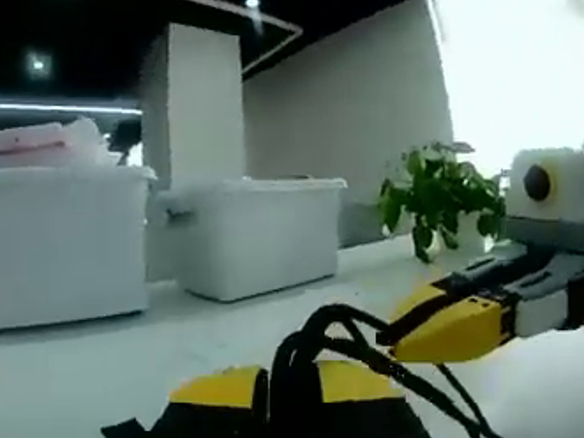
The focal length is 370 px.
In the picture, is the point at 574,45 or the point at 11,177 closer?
the point at 11,177

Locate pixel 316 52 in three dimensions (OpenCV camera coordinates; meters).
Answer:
(0.262, -1.733, 3.605)

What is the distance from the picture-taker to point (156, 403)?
1.043ft

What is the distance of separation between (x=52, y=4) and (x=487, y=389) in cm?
382.5

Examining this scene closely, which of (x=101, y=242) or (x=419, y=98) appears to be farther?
(x=419, y=98)

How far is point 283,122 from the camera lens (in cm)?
407.2

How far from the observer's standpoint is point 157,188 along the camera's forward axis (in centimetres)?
298.0

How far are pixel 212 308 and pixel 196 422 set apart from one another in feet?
2.153

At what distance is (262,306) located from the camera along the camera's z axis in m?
0.702

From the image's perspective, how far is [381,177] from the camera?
3.101 metres

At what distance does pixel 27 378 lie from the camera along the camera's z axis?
33.5 centimetres

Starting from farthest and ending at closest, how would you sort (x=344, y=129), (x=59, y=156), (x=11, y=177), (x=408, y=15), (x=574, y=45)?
(x=344, y=129) > (x=408, y=15) > (x=574, y=45) > (x=59, y=156) > (x=11, y=177)

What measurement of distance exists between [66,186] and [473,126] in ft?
8.695

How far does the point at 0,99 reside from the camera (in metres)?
3.620

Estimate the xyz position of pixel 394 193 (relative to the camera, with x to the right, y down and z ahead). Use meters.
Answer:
(0.287, -0.069, 1.016)

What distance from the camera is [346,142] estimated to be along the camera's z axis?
11.072ft

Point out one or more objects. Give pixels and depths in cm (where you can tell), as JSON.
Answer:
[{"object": "black data cable", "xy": [304, 371]}, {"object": "potted plant", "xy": [445, 193], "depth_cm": 92.3}]

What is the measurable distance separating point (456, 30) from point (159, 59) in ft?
8.309
